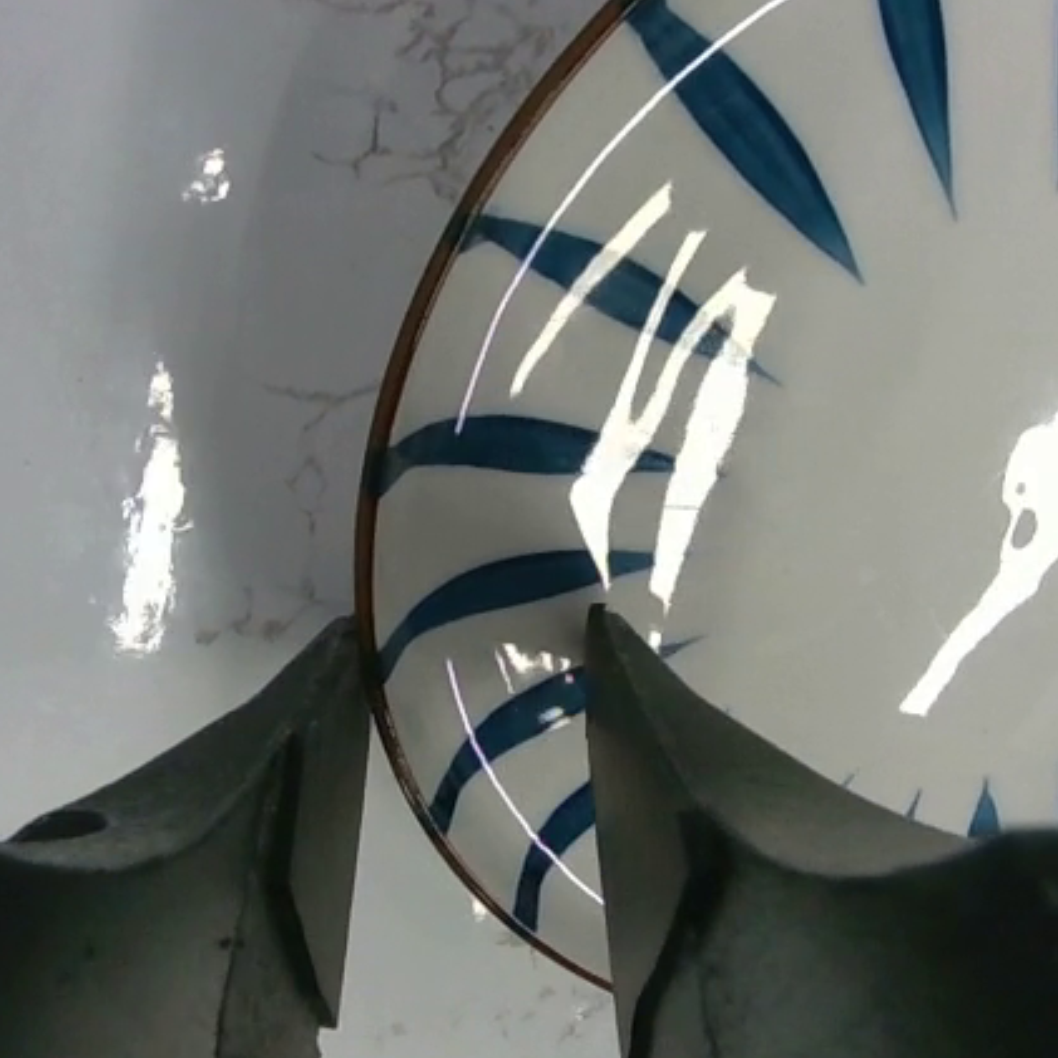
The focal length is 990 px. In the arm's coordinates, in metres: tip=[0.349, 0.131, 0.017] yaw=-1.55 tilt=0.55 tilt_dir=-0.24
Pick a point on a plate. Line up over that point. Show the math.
Plate: at (840, 338)
Spot straight below the gripper: (476, 634)
Error right in the image ~ 0.055 m
Error up in the image ~ 0.043 m
Image right, in the arm's axes = (cos(yaw), sin(yaw)) = (cos(-1.55), sin(-1.55)) = (0.021, -1.000)
Image up, in the arm's axes = (-sin(yaw), cos(yaw)) = (1.000, 0.021)
Move = error right * image right + error up * image up = 0.055 * (0.021, -1.000) + 0.043 * (1.000, 0.021) = (0.044, -0.054) m
New position = tip + move = (0.349, 0.131) + (0.044, -0.054) = (0.393, 0.077) m
Length of the move = sqrt(0.044**2 + (-0.054)**2) = 0.070 m
Lined up before the move (within 0.02 m)? 0.070 >= 0.02, so no
